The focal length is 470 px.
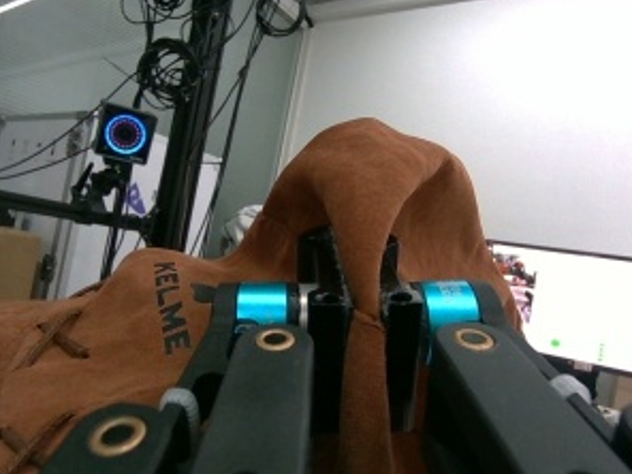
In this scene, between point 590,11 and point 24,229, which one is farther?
point 590,11

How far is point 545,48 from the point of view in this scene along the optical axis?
300.2cm

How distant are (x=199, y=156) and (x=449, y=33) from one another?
2.71m

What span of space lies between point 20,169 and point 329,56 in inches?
102.22

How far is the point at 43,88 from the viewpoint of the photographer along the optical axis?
2.33 m

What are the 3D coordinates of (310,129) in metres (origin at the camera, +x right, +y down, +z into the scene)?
(-0.047, -0.879, 3.794)

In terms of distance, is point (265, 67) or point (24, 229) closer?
point (24, 229)

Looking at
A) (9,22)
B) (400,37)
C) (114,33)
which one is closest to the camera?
(9,22)

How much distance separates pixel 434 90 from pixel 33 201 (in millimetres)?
2897

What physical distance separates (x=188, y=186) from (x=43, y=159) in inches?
38.71

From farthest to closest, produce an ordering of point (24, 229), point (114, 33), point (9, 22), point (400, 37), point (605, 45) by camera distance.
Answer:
1. point (400, 37)
2. point (605, 45)
3. point (114, 33)
4. point (9, 22)
5. point (24, 229)

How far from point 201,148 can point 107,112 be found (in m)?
0.29

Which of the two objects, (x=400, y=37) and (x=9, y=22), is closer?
(x=9, y=22)

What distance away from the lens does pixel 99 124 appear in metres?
1.05

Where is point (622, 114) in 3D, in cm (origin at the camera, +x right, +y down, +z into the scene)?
(176.6, -70.9, 273.8)

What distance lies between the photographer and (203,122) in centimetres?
128.0

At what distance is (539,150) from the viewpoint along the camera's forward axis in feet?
9.61

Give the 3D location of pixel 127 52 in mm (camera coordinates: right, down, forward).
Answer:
(-1113, -1087, 2682)

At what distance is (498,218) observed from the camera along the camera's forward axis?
299.0 centimetres

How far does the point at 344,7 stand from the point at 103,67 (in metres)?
2.06

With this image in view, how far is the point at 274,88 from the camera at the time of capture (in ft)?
12.12

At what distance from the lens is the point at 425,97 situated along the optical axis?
131.75 inches

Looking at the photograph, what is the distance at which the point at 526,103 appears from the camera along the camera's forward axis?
3.01 meters
